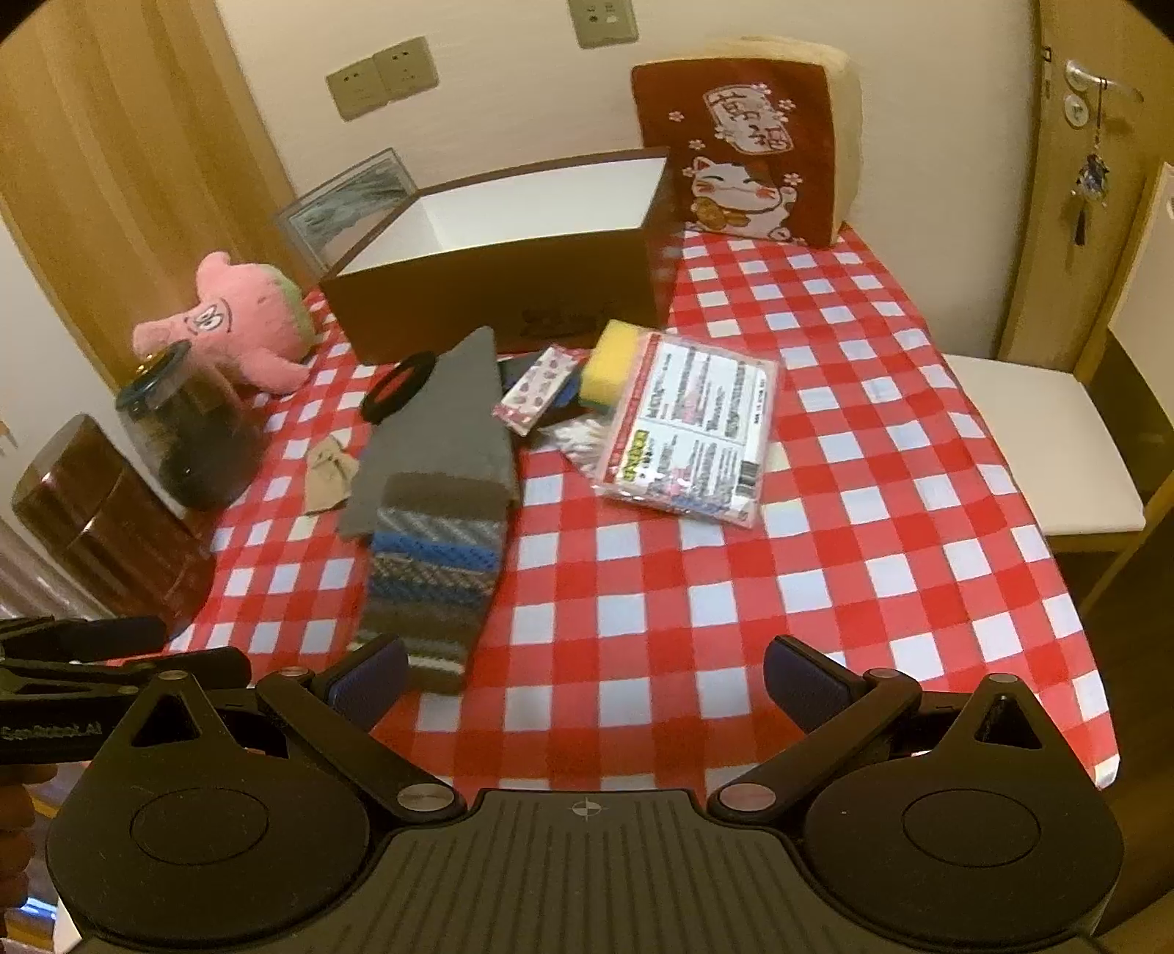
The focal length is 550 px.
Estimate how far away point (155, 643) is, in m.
0.204
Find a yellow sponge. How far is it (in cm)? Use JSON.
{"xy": [621, 353], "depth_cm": 39.7}
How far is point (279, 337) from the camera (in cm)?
55.7
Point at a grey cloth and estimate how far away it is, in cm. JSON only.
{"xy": [448, 434], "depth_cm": 41.5}
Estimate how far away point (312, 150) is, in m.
0.682
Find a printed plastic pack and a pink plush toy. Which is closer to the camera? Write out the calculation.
Printed plastic pack: pixel (694, 426), depth ≈ 36.1 cm
Pink plush toy: pixel (243, 323), depth ≈ 51.8 cm
Depths: 36.1 < 51.8
Closer: printed plastic pack
